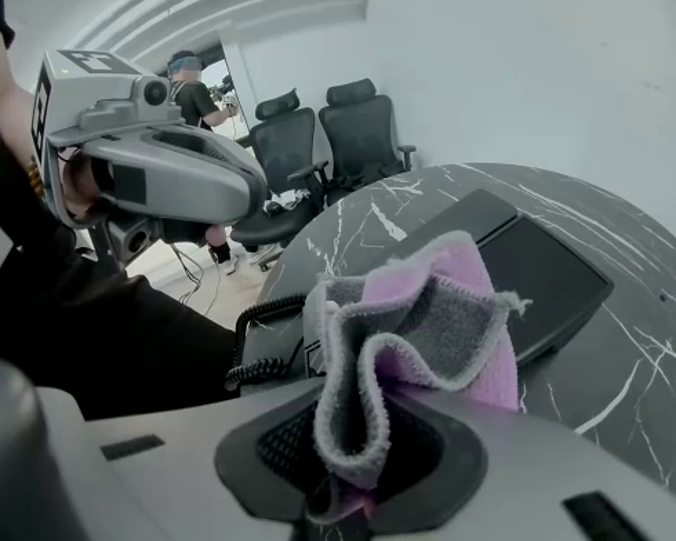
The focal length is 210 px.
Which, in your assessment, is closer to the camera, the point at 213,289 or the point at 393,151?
the point at 393,151

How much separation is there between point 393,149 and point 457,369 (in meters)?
1.58

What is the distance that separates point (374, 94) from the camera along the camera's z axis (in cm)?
119.2

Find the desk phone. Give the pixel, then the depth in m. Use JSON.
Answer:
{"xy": [535, 286], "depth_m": 0.078}

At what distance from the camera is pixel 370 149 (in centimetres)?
131.1

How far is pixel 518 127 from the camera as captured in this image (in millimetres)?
484

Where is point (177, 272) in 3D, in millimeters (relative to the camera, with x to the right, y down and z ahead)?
(-1819, 14, 2062)

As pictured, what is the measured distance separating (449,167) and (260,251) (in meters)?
1.48

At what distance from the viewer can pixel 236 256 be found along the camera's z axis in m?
1.87

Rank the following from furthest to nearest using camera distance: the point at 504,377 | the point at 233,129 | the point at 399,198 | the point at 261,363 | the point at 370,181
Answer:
the point at 233,129 > the point at 370,181 > the point at 399,198 > the point at 261,363 > the point at 504,377

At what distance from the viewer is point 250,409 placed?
64mm

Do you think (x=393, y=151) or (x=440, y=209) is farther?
(x=393, y=151)

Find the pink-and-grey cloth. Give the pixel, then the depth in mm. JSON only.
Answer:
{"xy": [432, 319], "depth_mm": 90}

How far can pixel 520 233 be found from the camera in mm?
98

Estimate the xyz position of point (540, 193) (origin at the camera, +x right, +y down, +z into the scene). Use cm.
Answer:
(39.2, -15.5, 29.1)

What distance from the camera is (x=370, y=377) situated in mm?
77

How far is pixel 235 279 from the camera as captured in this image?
1662mm

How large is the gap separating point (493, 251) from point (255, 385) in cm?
21.6

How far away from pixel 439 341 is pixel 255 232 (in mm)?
1188
